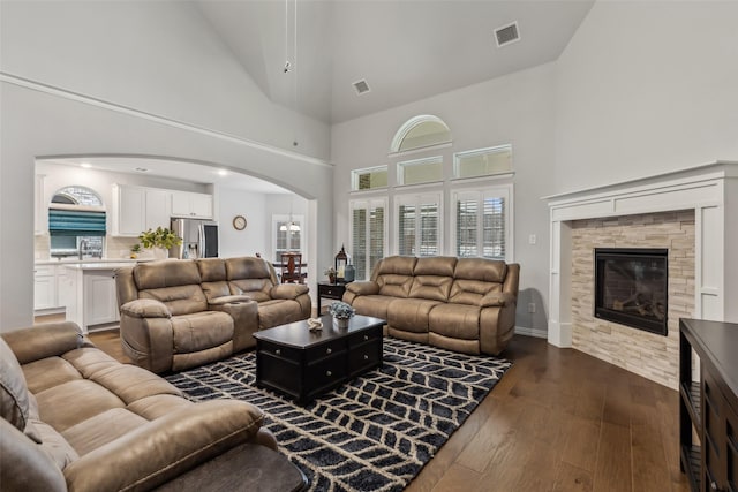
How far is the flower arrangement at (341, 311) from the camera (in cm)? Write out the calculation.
Endpoints: (328, 307), (355, 314)
Real size ≈ 25.5 cm
Apparent size = √((355 - 328)² + (314 - 307)²) = 28 px
Focal length ≈ 350 px
Depth = focal length × real size / apparent size = 350 × 25.5 / 28 = 318.8 cm
